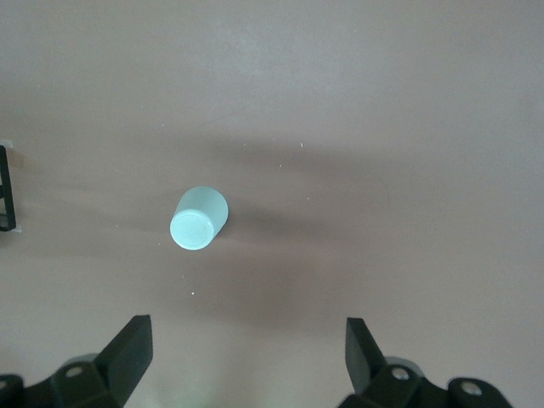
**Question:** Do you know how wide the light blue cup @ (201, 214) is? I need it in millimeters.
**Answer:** The span of the light blue cup @ (201, 214) from edge to edge is 62 mm.

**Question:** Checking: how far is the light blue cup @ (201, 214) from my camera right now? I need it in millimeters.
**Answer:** The camera sees the light blue cup @ (201, 214) at a depth of 412 mm.

